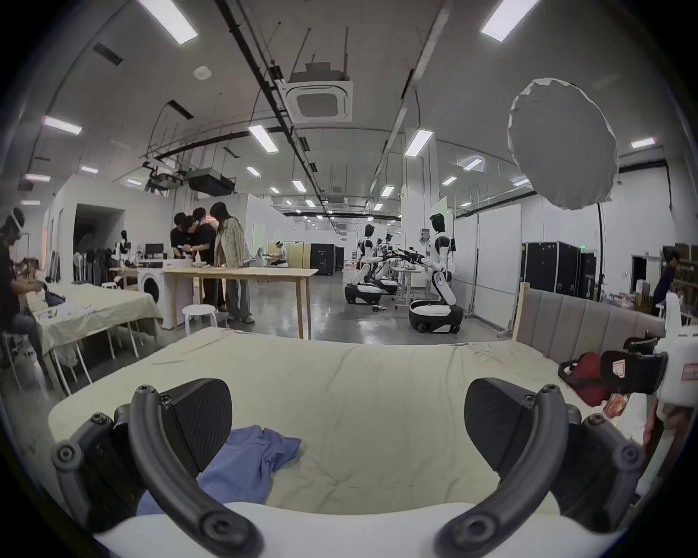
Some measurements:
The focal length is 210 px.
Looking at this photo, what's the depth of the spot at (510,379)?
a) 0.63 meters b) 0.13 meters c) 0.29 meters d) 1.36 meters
a
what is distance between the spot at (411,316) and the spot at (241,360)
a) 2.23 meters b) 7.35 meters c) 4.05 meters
a
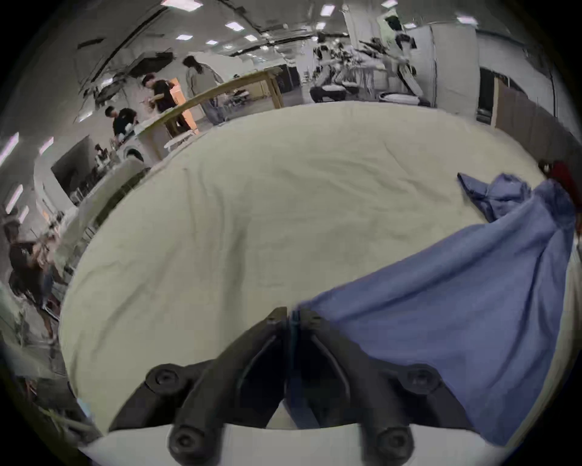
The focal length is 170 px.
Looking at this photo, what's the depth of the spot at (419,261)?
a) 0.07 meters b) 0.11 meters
b
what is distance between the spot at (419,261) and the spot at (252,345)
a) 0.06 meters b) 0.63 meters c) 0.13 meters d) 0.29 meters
c
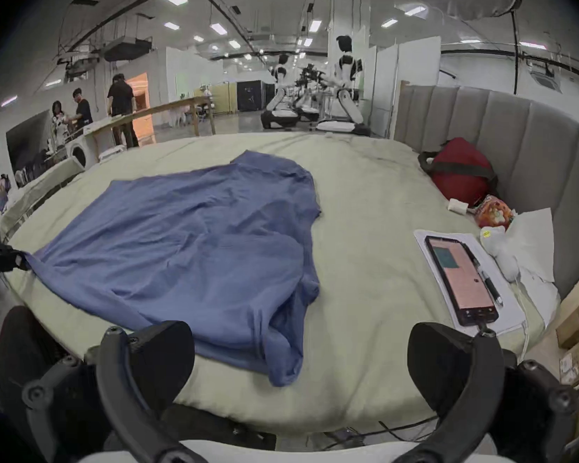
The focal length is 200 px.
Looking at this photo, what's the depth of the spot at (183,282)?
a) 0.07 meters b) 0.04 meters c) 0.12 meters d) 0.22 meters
d
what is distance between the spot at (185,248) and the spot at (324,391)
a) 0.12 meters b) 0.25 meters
b
